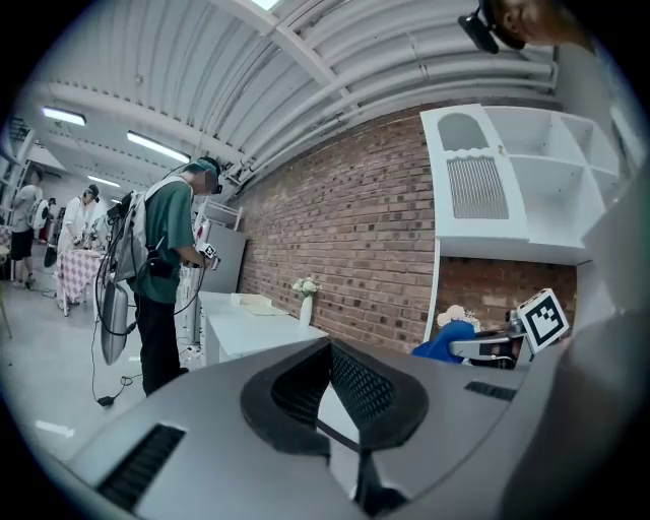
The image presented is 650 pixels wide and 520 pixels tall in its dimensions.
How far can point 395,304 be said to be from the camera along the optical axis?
29.46 inches

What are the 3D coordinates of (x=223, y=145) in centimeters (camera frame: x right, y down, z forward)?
(-162.2, -181.9, 180.9)

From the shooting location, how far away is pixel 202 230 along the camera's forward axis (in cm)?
154.8

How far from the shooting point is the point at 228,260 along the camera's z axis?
1725 millimetres

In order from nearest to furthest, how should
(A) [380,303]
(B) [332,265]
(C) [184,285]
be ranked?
(A) [380,303] < (B) [332,265] < (C) [184,285]

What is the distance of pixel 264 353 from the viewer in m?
0.083

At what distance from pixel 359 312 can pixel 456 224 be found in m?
0.666

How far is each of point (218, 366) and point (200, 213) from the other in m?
2.663

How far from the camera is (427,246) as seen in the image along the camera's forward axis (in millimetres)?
699

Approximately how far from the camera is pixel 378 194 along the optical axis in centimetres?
91.5

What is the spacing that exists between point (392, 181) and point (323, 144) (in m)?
0.991

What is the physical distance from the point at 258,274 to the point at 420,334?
1583 millimetres

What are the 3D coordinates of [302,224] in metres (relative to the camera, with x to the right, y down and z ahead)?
(-0.216, -0.314, 1.309)

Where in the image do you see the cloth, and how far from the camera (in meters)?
(444, 340), 0.215 meters

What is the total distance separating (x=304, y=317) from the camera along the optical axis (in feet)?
3.245

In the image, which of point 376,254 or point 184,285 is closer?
point 376,254

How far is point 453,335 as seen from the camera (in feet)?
0.690

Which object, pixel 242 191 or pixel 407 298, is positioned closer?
pixel 407 298
